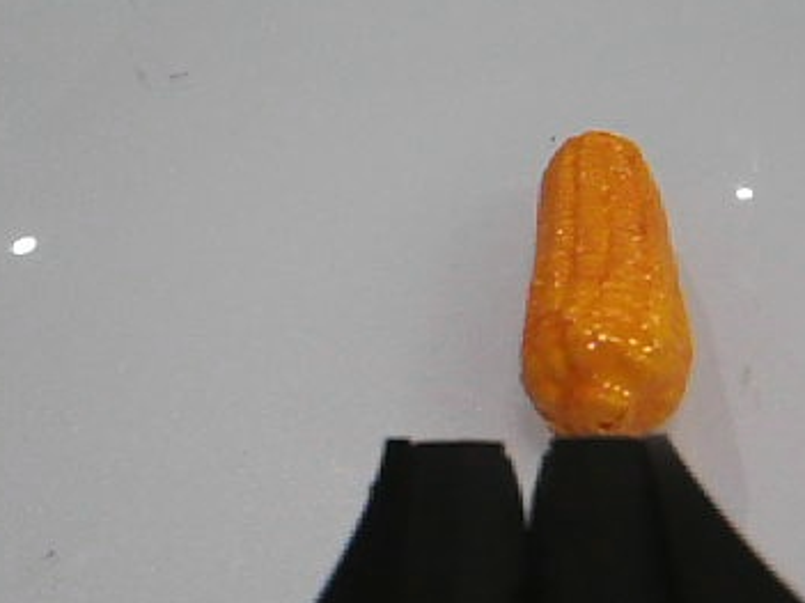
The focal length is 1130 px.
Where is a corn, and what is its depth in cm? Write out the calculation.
Position in the image: (604, 280)
Opposite edges: (530, 281), (682, 286)
Span in pixels = √((682 − 530)² + (286 − 281)²) = 152 px
True span ≈ 4.2 cm
Depth = focal length × true span ÷ span in pixels = 1130 × 4.2 ÷ 152 = 31.2 cm
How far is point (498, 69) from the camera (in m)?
0.496
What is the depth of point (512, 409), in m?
0.331
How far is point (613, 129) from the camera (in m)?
0.445
